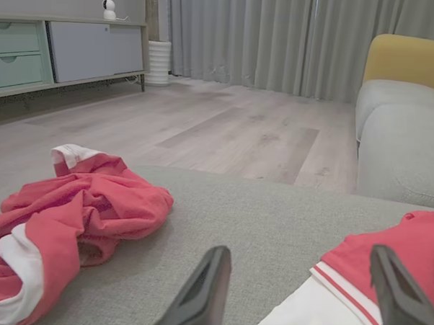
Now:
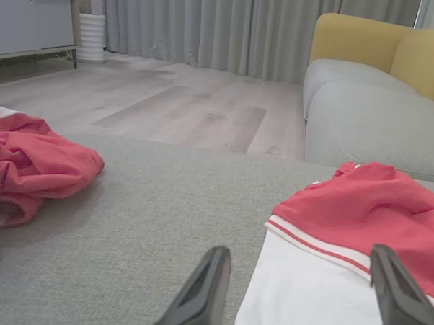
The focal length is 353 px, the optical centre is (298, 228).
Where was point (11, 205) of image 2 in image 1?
[92, 246]
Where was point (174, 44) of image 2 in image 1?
[233, 67]
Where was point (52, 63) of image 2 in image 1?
[122, 86]
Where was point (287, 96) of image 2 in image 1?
[339, 116]
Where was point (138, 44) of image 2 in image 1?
[200, 67]
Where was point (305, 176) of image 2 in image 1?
[364, 214]
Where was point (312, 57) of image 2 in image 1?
[366, 77]
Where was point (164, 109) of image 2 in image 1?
[221, 130]
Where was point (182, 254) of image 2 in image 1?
[246, 302]
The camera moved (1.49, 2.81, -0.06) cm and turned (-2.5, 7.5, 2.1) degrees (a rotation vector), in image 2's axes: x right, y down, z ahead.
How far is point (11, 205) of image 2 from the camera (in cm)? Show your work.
Match in image 1: (92, 246)
Lens distortion: too large to triangulate
Depth by eye ~ 27.0 cm
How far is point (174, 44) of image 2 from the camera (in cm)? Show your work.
Match in image 1: (233, 67)
Lens distortion: small
Without the rotation = (233, 67) rotated by (2.5, -7.5, -2.1) degrees = (175, 45)
Parallax in x = 175 - 174 = 1 px, too small to triangulate
Depth by eye ~ 343.7 cm
